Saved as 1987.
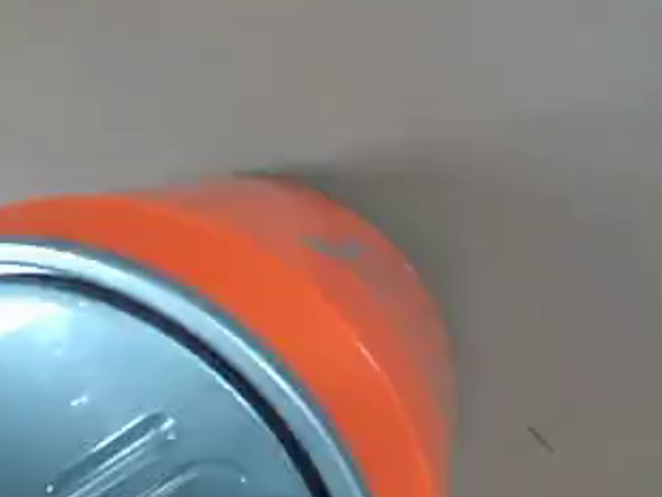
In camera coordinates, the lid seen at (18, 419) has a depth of 0.159m.
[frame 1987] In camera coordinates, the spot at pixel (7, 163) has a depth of 0.378m.
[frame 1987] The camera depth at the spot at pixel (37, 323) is 0.157m.
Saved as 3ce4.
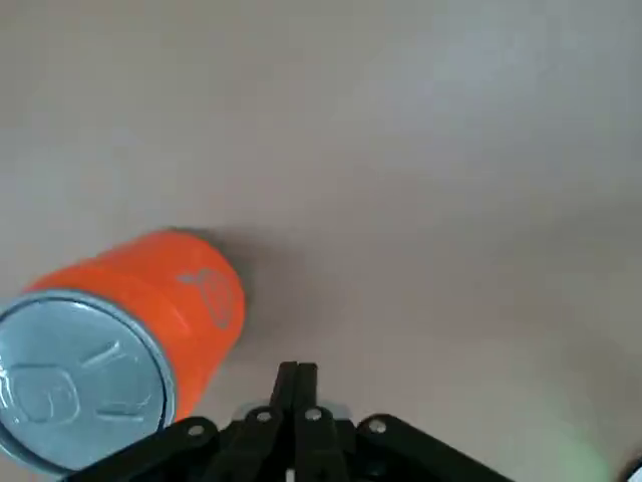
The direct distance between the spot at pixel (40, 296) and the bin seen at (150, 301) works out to 0.073m.
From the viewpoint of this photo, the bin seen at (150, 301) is 0.297m away.
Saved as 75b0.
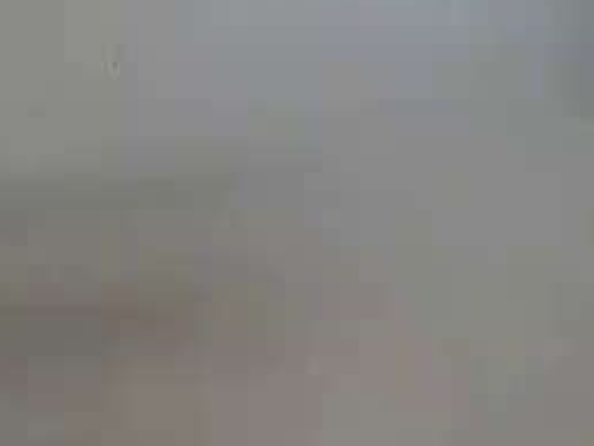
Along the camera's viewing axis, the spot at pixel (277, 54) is 0.590m out.
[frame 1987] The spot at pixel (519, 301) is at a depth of 0.352m.
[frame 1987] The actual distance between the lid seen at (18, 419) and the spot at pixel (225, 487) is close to 0.044m.
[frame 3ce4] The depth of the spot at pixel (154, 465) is 0.096m.
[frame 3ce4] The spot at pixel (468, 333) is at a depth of 0.485m.
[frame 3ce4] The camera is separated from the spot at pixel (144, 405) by 0.285m.
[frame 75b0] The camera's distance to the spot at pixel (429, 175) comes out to 0.613m.
